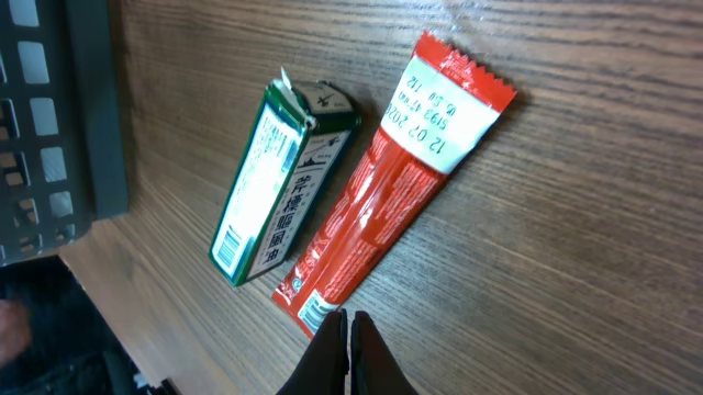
depth of the spot at (141, 360): 426mm
the spot at (180, 131) camera depth: 236mm
the spot at (685, 358) depth (from camera): 91mm
the spot at (180, 131) to the spot at (110, 112) dist: 106mm
depth of the spot at (110, 112): 293mm
